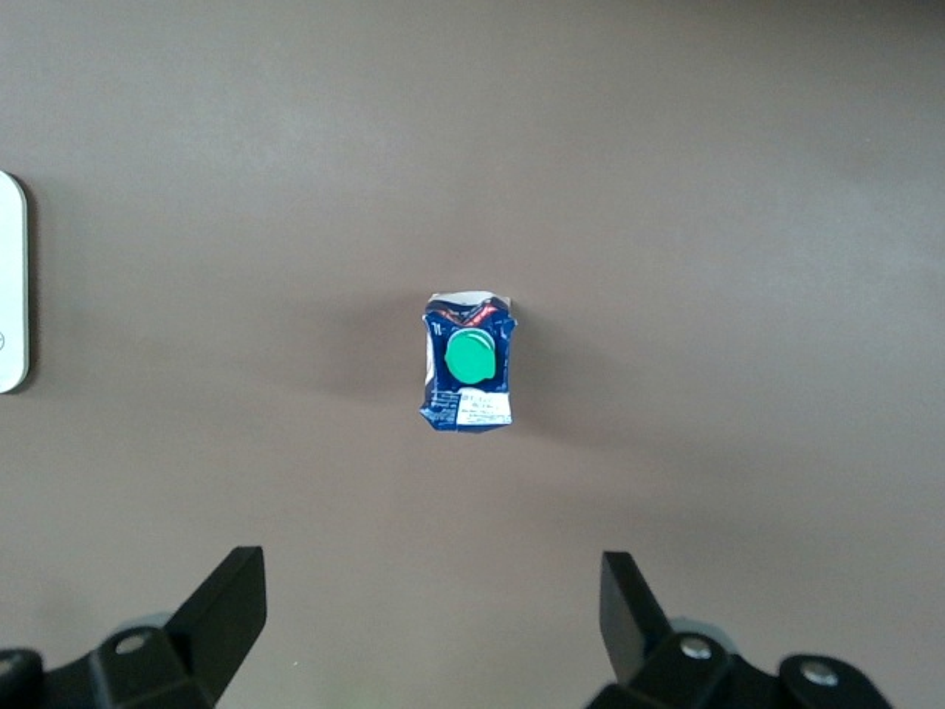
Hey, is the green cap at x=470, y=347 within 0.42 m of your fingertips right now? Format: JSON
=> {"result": true}
